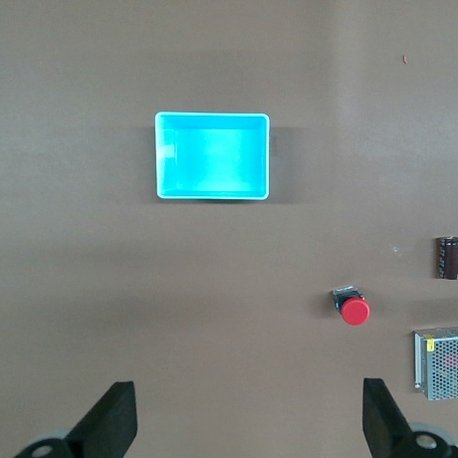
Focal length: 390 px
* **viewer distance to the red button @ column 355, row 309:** 52 cm
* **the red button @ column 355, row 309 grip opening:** 4 cm
